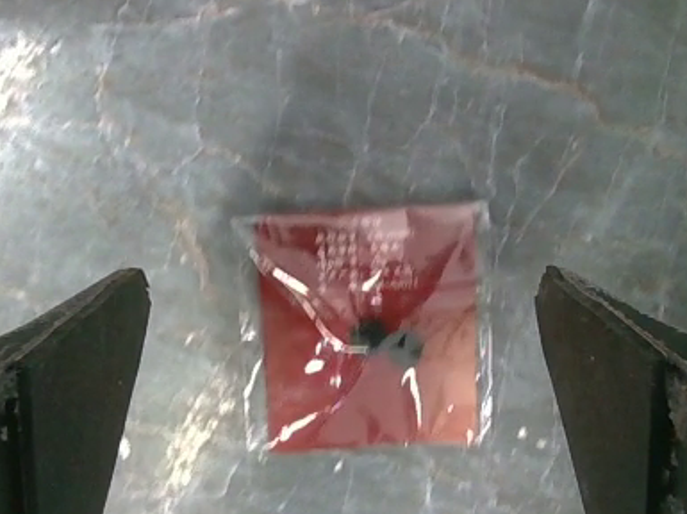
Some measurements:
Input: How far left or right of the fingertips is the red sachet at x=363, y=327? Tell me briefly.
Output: Just about 6mm to the right.
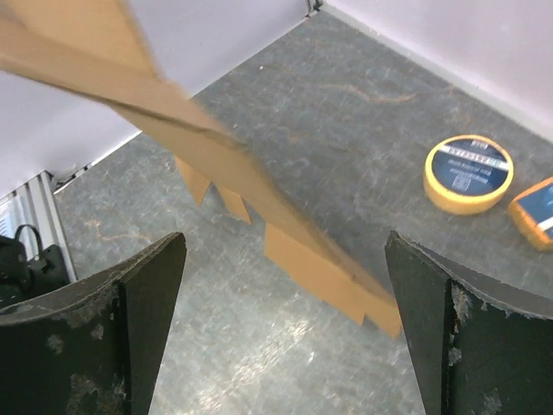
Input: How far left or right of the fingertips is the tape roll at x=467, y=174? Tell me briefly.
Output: Just about 241mm to the right.
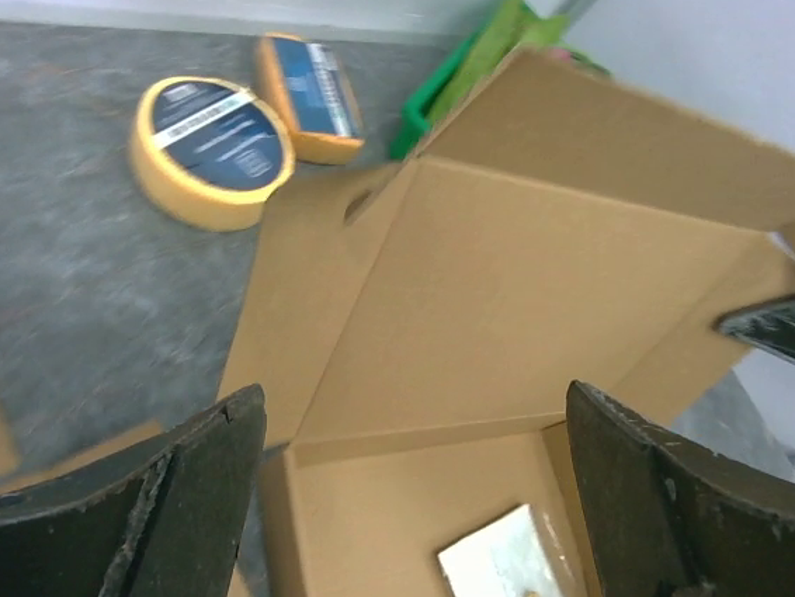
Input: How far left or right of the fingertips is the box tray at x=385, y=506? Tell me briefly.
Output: Just about 23mm to the left.
